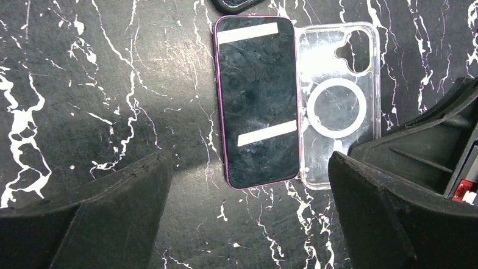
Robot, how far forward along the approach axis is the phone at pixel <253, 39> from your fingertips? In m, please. 0.116m
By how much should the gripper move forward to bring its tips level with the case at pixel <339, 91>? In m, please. 0.112m
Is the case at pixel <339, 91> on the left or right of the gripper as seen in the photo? right
